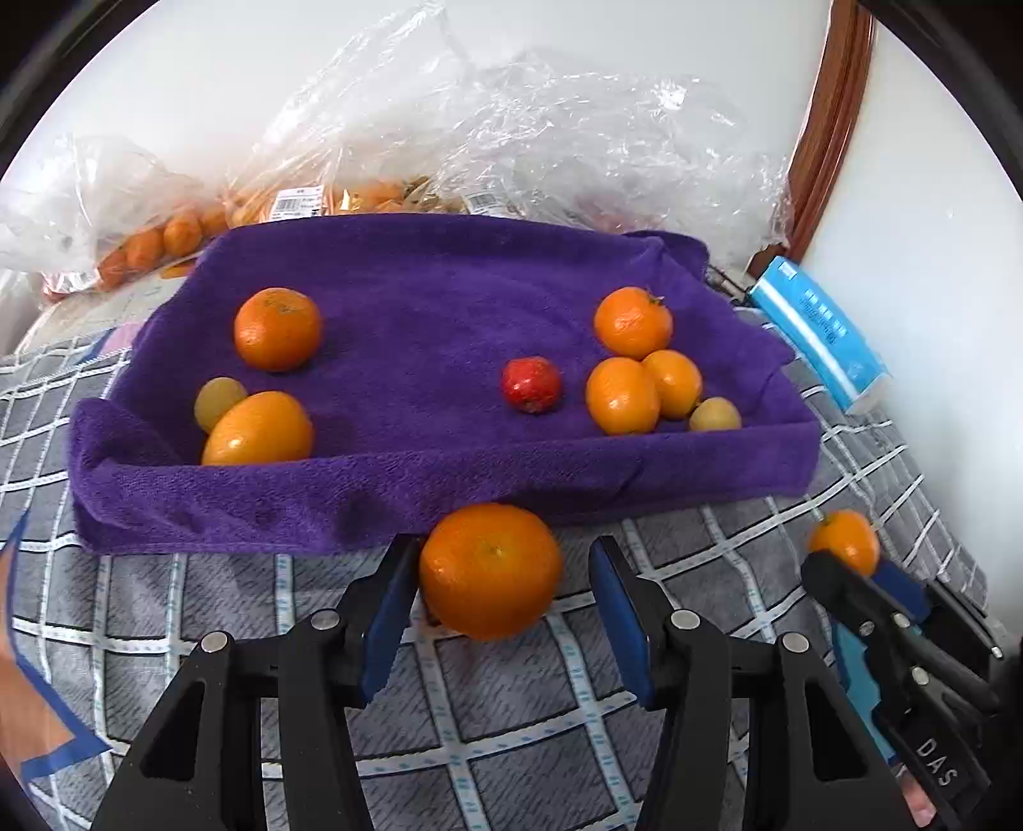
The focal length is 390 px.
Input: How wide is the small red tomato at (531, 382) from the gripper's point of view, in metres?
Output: Somewhere near 0.025 m.
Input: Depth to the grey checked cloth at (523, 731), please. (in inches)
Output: Around 3.6 in.
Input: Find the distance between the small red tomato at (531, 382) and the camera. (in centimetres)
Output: 15.7 cm from the camera.
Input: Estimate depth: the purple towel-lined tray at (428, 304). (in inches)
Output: Its depth is about 8.2 in.
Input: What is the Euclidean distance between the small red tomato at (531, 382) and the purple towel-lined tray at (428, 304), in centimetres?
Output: It's about 9.2 cm.
